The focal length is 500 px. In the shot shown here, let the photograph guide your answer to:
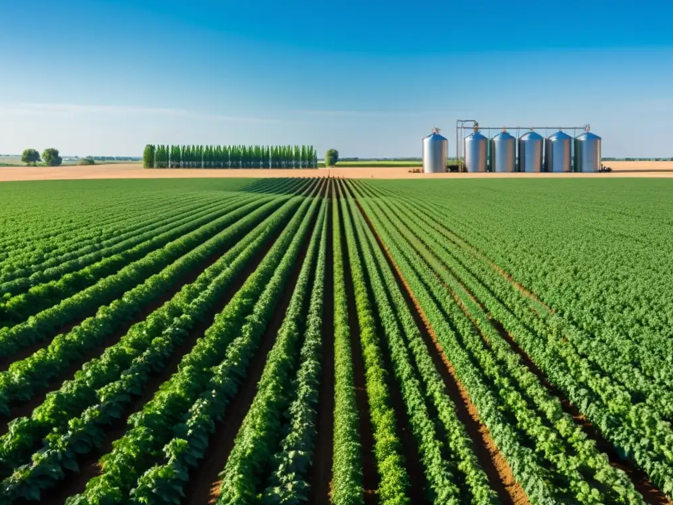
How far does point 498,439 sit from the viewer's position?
8993 mm

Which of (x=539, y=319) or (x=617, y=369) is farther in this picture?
(x=539, y=319)

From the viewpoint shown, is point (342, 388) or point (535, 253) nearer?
point (342, 388)

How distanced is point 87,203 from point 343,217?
22969mm

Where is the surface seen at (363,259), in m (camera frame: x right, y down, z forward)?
(1.29, 0.32, 24.13)

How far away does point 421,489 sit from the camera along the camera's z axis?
26.9ft

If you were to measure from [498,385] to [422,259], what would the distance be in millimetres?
12315

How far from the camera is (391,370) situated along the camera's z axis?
12.3m

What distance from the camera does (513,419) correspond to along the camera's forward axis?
9.94 meters

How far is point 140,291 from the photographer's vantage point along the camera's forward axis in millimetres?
17199

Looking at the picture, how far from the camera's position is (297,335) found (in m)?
13.8

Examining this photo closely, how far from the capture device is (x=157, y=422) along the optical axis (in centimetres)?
917

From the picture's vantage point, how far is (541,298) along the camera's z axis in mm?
16698

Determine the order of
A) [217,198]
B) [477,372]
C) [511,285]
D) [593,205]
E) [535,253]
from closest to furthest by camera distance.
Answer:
[477,372] → [511,285] → [535,253] → [593,205] → [217,198]

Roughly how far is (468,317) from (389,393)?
5713mm

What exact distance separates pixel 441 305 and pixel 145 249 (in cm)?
1499

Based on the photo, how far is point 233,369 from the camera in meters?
11.6

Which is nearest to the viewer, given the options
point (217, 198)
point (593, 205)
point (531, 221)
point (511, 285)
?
point (511, 285)

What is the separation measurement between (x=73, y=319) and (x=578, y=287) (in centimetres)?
1643

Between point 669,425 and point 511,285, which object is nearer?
point 669,425

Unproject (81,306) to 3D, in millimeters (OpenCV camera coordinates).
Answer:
(-8130, 1725, 15922)

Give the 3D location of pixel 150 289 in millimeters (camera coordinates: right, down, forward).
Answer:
(-6639, 1334, 17809)

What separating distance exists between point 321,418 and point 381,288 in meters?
8.47
